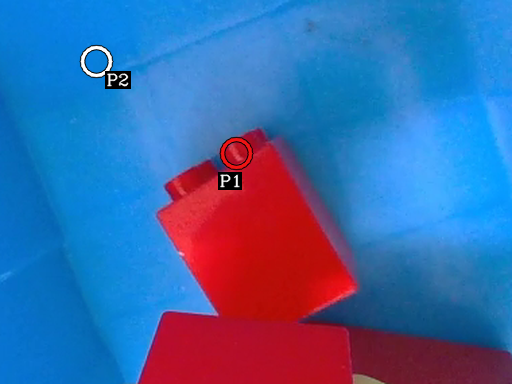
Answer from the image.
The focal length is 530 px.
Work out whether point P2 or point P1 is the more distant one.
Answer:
point P2
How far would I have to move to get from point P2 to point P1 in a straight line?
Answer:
about 2 in
